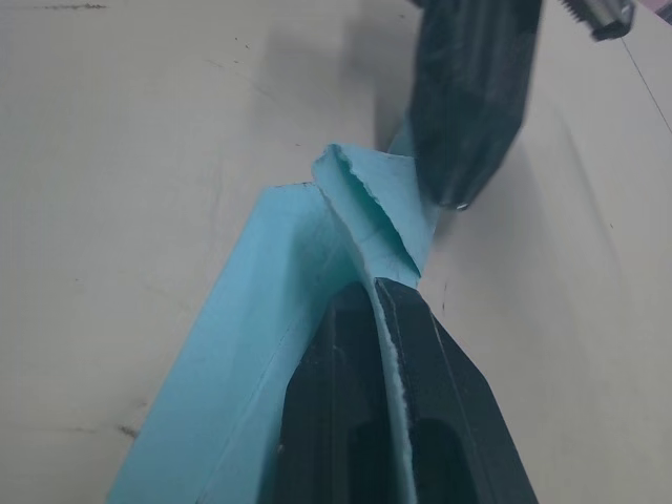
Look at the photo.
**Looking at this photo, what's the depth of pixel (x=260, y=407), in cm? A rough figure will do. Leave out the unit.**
8

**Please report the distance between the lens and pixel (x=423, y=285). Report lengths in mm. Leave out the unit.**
127

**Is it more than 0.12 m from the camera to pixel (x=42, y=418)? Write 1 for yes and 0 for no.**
0

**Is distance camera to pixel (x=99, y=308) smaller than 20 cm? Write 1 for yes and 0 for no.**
1

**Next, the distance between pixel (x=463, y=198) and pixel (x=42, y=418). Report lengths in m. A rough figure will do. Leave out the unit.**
0.12

